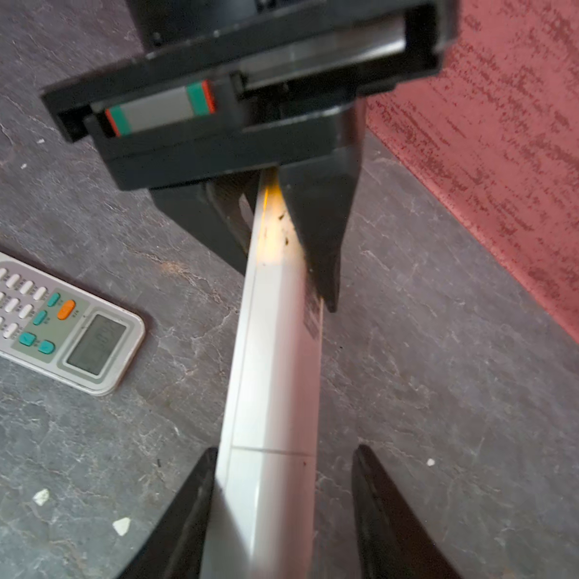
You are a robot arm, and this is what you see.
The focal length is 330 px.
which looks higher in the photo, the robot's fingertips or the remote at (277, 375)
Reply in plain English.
The remote at (277, 375) is higher in the photo.
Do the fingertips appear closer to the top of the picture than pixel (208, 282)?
No.
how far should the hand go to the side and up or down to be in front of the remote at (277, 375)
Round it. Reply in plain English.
The alignment correction needed for the remote at (277, 375) in the gripper frame is 0 centimetres left and 2 centimetres up.
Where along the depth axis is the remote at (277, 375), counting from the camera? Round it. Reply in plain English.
The distance from the camera to the remote at (277, 375) is 9 centimetres.
